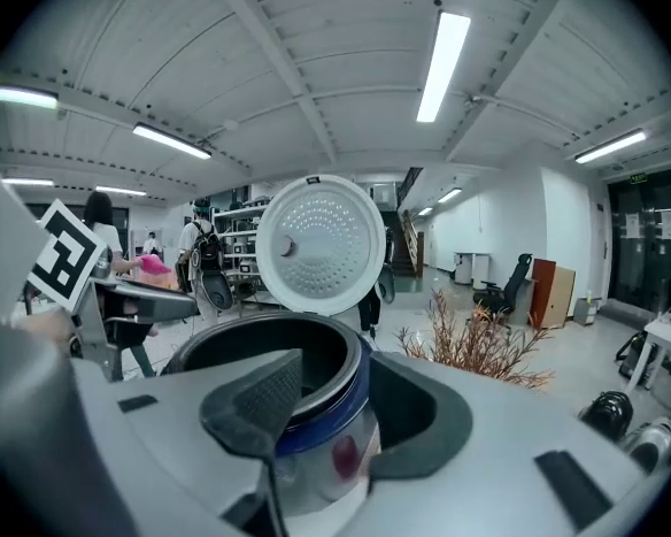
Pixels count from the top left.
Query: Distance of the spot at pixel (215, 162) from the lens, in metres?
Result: 2.46 metres
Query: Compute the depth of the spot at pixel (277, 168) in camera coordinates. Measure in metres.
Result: 3.12 metres
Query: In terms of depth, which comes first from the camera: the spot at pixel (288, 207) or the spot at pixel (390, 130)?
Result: the spot at pixel (288, 207)
